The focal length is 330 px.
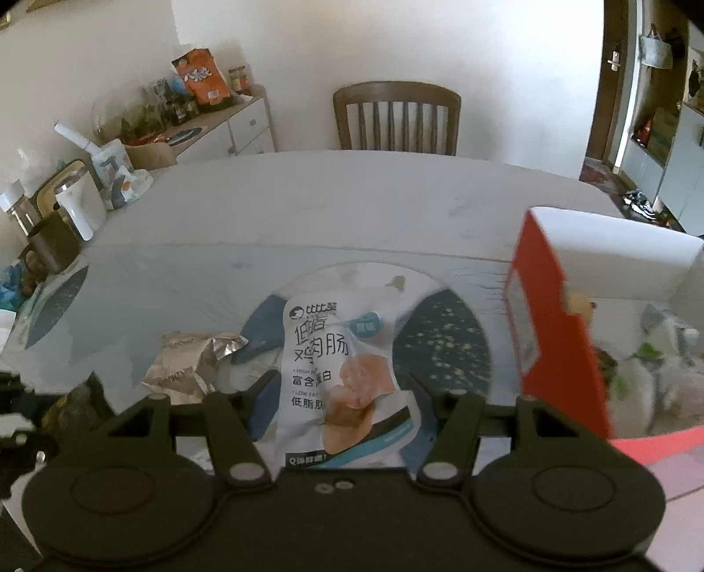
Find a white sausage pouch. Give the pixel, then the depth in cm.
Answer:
(339, 374), 14.9 cm

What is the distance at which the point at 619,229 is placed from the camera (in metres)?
0.23

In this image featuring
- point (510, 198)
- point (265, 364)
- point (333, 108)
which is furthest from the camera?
point (333, 108)

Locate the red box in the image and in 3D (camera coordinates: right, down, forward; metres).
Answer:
[559, 335], at (0.148, 0.024, 0.191)

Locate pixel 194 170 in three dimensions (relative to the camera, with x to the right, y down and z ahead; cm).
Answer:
(-34.2, -29.3, 64.3)

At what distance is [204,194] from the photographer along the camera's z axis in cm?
54.8

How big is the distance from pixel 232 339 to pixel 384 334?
19.3 centimetres

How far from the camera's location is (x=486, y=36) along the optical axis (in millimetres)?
756

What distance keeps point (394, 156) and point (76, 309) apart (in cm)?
60.7

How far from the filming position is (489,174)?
1.643ft

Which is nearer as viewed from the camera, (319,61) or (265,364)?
(265,364)

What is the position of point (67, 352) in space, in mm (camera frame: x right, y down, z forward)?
(-380, 71, 324)

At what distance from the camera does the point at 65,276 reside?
1.460 feet

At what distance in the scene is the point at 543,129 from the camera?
95.0cm

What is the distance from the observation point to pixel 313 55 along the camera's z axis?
94.3 cm

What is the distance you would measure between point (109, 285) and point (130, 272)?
41 millimetres

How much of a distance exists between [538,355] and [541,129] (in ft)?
3.82

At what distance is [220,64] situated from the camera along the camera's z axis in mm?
992

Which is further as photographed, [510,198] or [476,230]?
[510,198]
